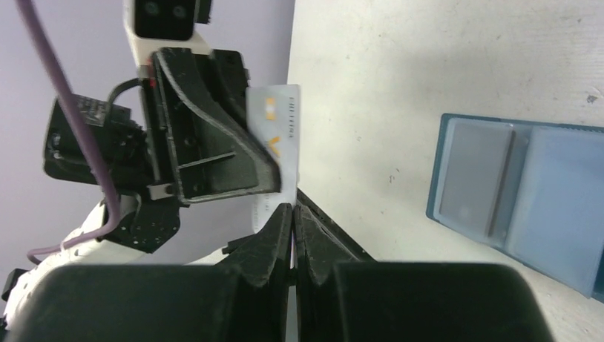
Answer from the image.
est. distance the surface at (67, 191) to the surface at (447, 238)	26.1 inches
est. distance the surface at (404, 74) to the surface at (492, 116)	4.7 inches
est. distance the surface at (355, 83) to the surface at (260, 171)	12.5 inches
distance camera to the surface at (355, 83)	17.4 inches
